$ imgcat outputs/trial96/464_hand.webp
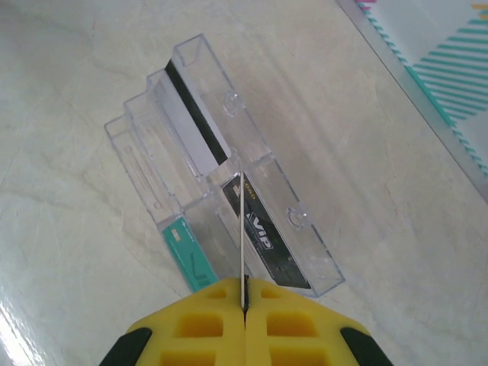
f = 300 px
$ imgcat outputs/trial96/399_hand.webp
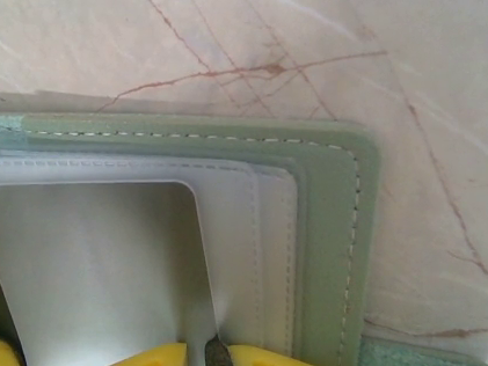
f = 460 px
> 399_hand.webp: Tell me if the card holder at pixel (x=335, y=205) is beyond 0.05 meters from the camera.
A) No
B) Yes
B) Yes
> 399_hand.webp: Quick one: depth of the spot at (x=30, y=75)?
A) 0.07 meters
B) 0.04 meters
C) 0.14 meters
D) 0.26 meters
A) 0.07 meters
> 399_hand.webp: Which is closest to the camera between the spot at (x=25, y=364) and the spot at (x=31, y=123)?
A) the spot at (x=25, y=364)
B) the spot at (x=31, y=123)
B) the spot at (x=31, y=123)
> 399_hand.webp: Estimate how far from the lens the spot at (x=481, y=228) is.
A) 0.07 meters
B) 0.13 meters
A) 0.07 meters
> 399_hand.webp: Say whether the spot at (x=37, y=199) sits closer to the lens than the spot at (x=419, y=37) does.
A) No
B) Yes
A) No
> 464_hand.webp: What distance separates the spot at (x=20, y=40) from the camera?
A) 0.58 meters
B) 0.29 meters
B) 0.29 meters
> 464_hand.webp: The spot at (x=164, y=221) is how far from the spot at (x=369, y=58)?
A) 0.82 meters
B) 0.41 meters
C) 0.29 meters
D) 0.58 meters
C) 0.29 meters
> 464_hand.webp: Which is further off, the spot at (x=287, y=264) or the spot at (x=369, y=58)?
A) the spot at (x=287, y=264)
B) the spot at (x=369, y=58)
B) the spot at (x=369, y=58)
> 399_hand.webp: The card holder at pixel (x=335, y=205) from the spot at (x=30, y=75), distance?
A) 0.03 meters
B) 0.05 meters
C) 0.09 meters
B) 0.05 meters
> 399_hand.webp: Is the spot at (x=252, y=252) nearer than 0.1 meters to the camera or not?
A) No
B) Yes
B) Yes
